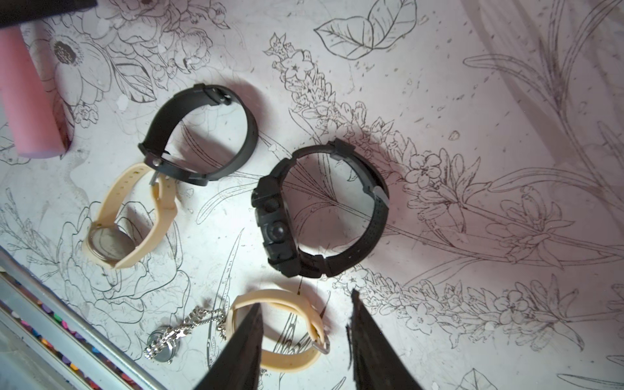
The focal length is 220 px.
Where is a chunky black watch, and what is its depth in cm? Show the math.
Pixel: (289, 259)
Edges: (261, 229), (387, 191)
Apparent size = sqrt((387 - 261)^2 + (229 - 191)^2) = 132 px
Physical size ≈ 7.6 cm
Distance from the camera = focal length * physical size / apparent size = 220 * 7.6 / 132 = 12.7 cm
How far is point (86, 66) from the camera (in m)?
0.18
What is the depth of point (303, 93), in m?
0.15
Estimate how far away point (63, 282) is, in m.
0.20
